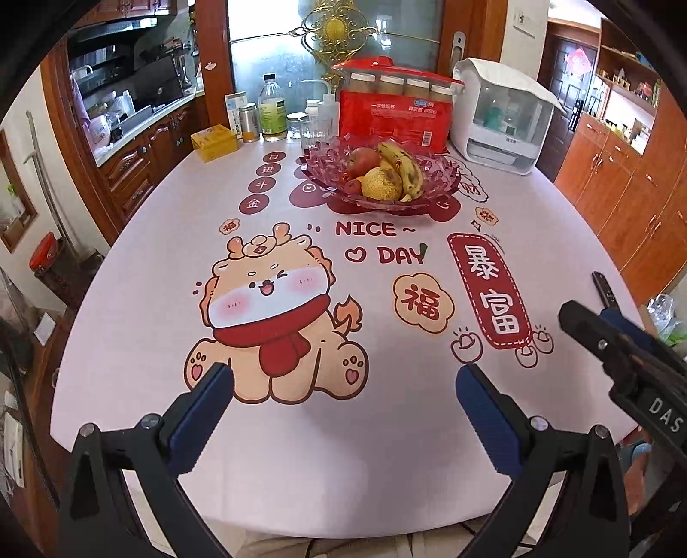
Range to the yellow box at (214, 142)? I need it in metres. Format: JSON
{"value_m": 0.543}
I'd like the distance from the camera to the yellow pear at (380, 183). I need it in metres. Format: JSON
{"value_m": 0.374}
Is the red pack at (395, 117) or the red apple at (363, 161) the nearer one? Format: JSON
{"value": "red apple"}
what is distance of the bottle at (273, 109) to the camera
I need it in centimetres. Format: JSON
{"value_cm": 54.7}
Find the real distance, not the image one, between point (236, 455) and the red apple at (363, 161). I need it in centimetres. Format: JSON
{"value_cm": 47.3}
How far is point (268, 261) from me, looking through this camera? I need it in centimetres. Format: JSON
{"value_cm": 35.5}
